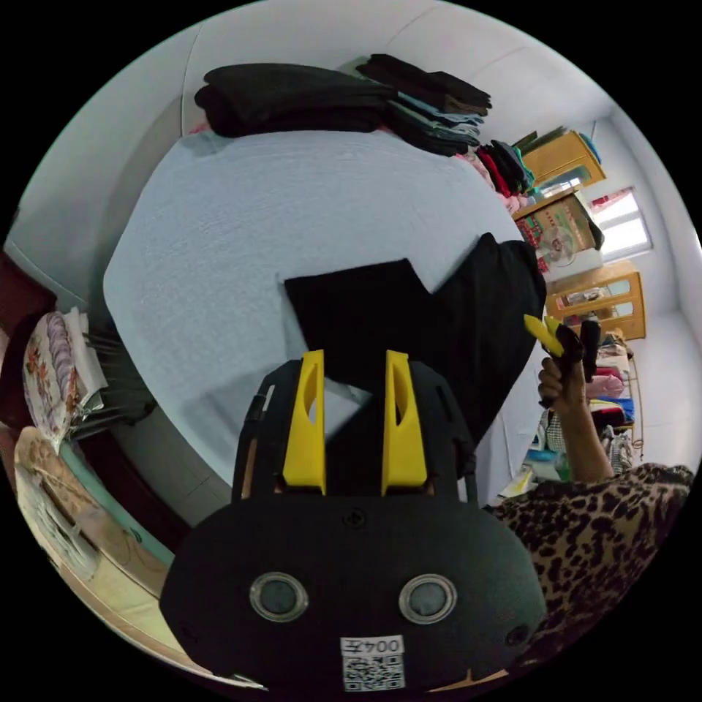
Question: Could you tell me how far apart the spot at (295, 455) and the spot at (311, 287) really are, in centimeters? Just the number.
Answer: 18.9

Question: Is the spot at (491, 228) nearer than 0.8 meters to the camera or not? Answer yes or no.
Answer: yes

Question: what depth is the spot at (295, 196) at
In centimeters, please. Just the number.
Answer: 21.3

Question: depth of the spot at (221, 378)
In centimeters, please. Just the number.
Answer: 17.6

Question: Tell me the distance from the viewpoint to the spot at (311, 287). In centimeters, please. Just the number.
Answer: 21.7

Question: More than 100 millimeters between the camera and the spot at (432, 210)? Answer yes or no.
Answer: yes

